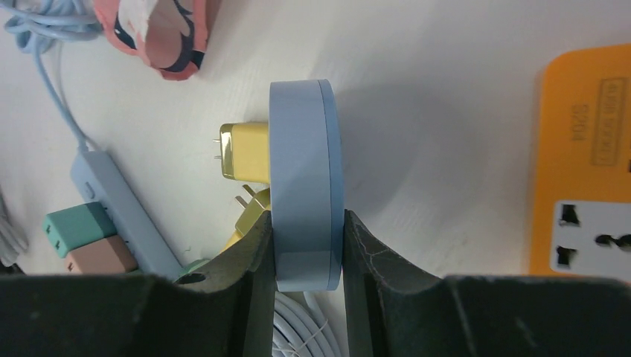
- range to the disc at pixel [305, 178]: 4.7 in
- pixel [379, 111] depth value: 7.8 in
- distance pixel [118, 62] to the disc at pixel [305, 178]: 11.4 in
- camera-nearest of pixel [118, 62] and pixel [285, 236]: pixel [285, 236]
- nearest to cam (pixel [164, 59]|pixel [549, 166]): pixel [549, 166]
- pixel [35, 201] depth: 18.4 in
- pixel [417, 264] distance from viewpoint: 8.1 in
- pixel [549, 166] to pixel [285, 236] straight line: 4.6 in
